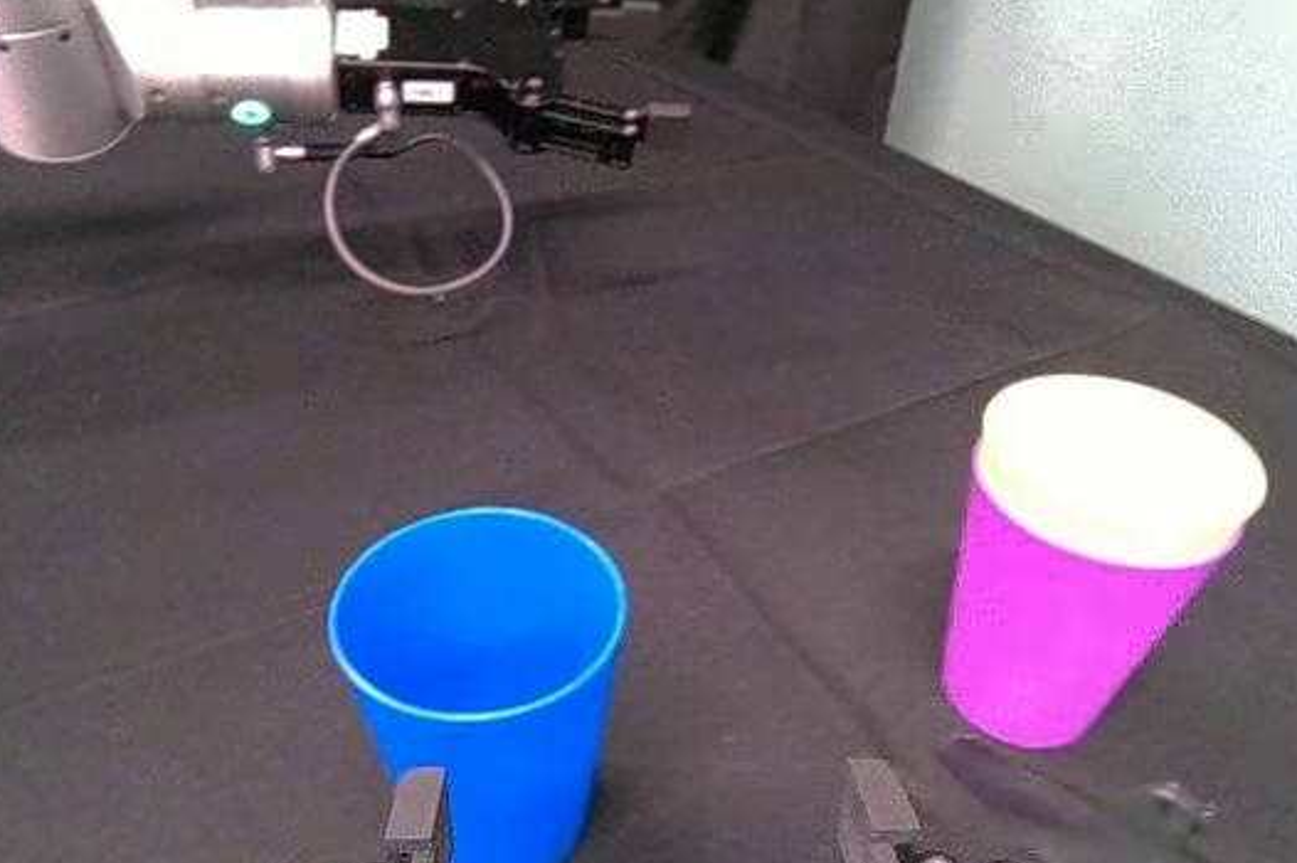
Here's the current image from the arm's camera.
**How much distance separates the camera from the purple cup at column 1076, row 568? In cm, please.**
Approximately 22.7 cm.

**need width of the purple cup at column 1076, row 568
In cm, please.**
Approximately 6.0 cm.

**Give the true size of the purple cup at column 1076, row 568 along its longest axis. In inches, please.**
Approximately 4.0 in.

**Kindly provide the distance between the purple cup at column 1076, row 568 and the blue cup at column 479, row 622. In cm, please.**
Approximately 14.5 cm.

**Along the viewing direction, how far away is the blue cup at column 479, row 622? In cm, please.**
Approximately 25.2 cm.

